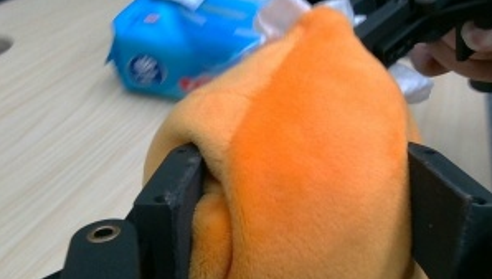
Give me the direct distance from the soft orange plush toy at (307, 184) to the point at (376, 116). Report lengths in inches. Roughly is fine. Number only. 1
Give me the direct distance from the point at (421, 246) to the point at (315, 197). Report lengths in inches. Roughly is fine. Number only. 1
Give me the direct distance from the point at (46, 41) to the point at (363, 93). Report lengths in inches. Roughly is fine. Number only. 17
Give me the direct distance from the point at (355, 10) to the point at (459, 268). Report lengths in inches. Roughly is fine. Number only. 5
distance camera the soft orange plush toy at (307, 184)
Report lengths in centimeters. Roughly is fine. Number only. 8
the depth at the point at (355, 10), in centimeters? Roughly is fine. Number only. 15
